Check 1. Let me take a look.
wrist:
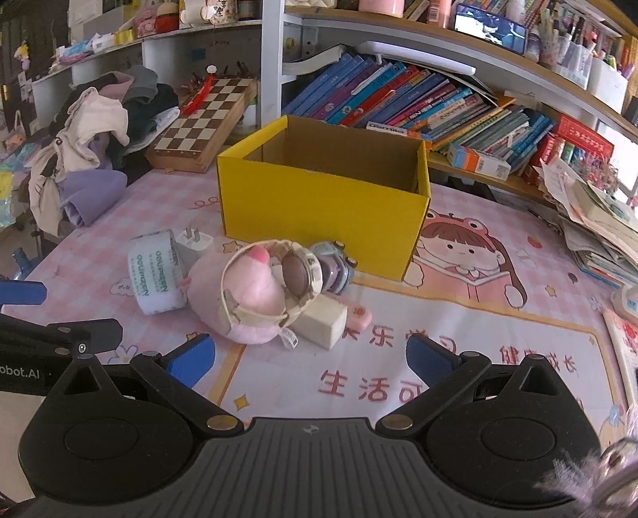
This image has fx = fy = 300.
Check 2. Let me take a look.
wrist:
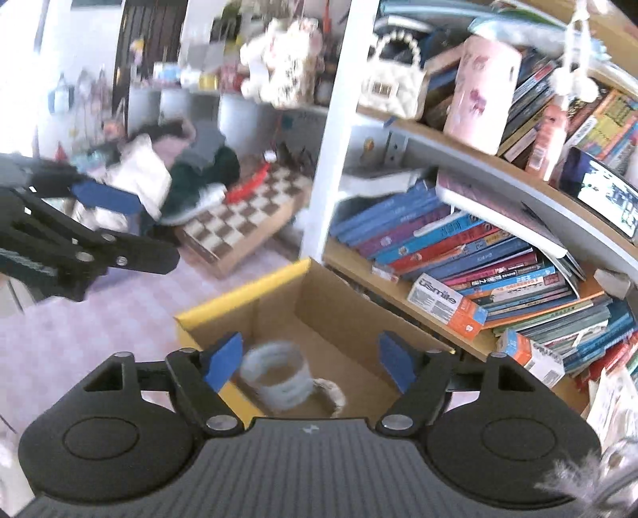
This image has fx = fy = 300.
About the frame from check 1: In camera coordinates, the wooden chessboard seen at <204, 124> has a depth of 53.6 cm.
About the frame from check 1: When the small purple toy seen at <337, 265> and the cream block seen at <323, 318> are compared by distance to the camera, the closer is the cream block.
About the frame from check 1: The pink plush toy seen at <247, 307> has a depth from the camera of 23.4 cm.
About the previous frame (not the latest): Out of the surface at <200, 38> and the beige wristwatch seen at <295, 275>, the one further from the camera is the surface at <200, 38>.
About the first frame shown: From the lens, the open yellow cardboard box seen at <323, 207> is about 31.8 cm away.
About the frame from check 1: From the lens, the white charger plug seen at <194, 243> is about 30.7 cm away.
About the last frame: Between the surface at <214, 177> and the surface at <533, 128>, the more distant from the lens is the surface at <214, 177>.
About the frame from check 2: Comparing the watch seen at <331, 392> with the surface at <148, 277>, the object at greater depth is the surface at <148, 277>.
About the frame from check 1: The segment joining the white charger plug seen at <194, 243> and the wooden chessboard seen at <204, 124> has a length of 36.4 cm.
